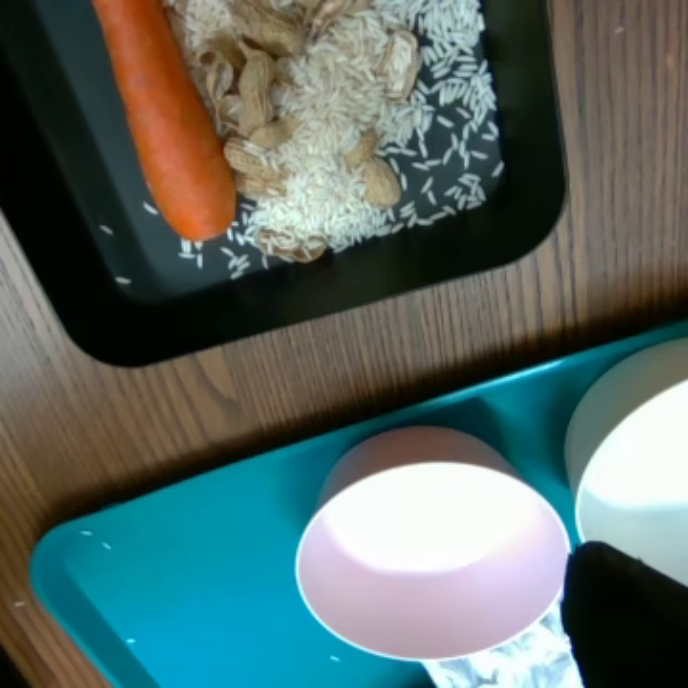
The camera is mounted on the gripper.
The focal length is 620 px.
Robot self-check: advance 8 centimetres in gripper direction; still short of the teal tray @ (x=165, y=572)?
yes

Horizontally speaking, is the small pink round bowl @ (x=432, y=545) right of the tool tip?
yes

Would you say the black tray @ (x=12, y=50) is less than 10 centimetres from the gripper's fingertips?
no

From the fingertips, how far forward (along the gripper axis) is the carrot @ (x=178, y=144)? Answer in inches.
6.0 inches

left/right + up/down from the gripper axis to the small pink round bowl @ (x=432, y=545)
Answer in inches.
right: 3.3 inches and down: 6.4 inches

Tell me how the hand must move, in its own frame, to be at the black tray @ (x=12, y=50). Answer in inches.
left: 3.7 inches, up: 2.7 inches and forward: 7.1 inches

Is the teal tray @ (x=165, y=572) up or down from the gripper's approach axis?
down

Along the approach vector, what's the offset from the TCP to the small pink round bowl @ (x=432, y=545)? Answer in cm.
17.3 centimetres

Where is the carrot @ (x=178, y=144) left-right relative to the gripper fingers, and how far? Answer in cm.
left: 3.2 centimetres

